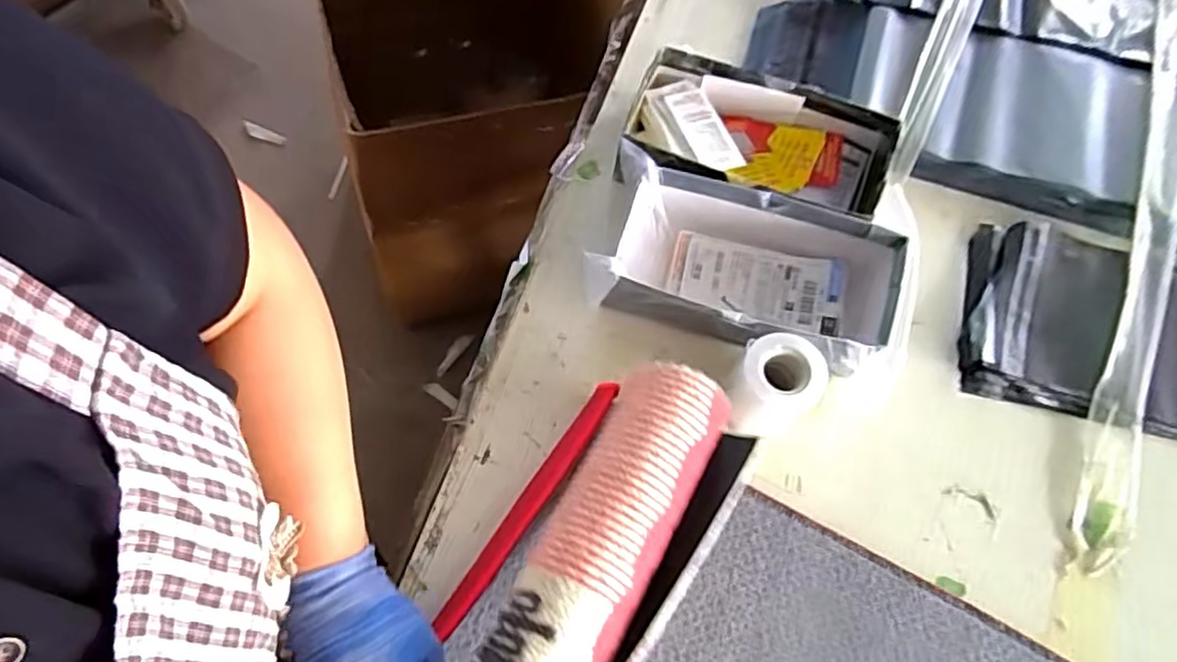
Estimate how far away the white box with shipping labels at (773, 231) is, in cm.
53.7
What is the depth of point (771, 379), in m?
0.472
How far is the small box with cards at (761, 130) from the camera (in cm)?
57.0
